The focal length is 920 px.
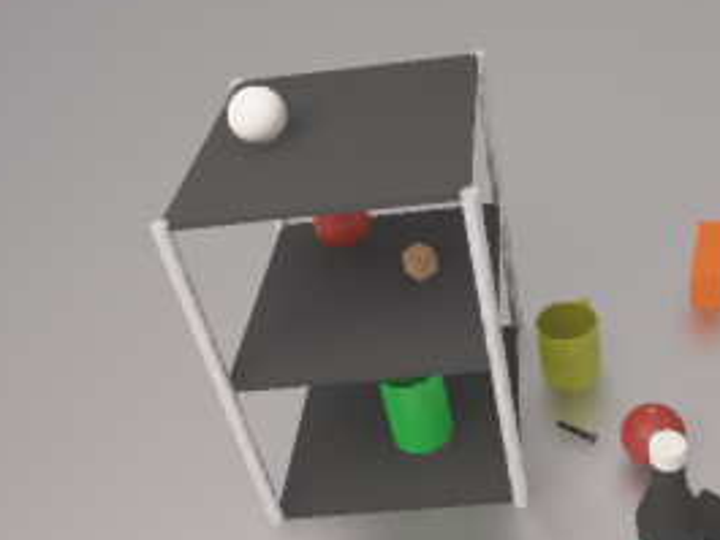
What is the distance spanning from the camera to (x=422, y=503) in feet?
3.440

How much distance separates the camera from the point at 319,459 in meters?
1.140

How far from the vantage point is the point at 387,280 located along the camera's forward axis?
1.061 meters

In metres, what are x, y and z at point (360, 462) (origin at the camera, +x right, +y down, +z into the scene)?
(0.003, 0.231, 1.121)

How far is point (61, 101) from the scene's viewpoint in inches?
89.63

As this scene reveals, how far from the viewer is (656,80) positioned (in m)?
1.779

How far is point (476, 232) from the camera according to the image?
0.808 meters

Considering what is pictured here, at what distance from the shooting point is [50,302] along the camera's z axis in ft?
5.153

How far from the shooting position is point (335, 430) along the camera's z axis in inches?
46.25

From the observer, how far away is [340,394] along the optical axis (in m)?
1.225
